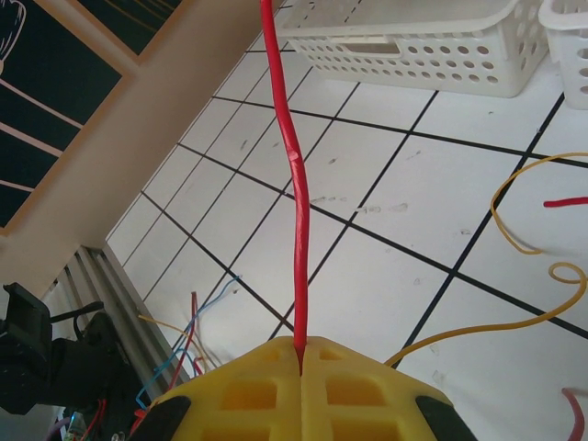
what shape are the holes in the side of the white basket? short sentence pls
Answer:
Most of them are small rounded ovals.
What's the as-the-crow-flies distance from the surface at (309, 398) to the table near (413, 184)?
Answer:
260 millimetres
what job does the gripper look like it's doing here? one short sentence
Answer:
It seems to be picking up or sorting loose cables, with a red one at its jaws.
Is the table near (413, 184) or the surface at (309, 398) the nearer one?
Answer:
the surface at (309, 398)
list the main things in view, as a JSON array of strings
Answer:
["yellow gripper fingers", "red cable", "yellow cables", "blue cable", "white plastic baskets", "white surface with black grid lines", "black device at left edge", "dark panels with light borders"]
